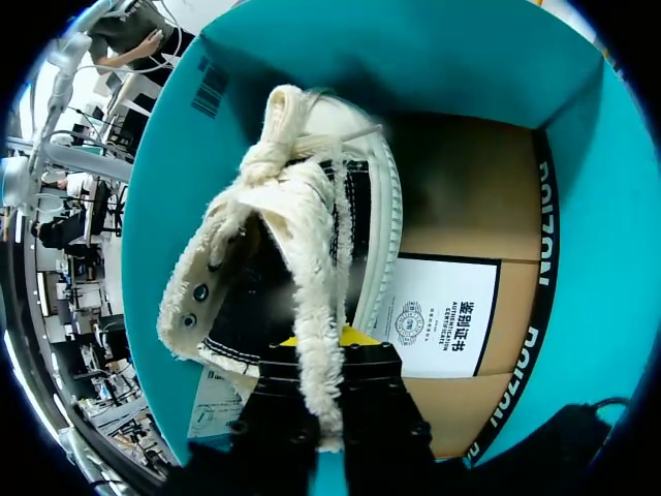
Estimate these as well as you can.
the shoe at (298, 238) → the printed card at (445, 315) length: 6.0 inches.
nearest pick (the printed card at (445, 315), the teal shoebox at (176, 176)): The teal shoebox.
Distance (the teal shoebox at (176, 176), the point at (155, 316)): 3.0 inches.
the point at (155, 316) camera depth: 3.3 inches.
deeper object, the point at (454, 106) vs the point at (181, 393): The point at (454, 106).
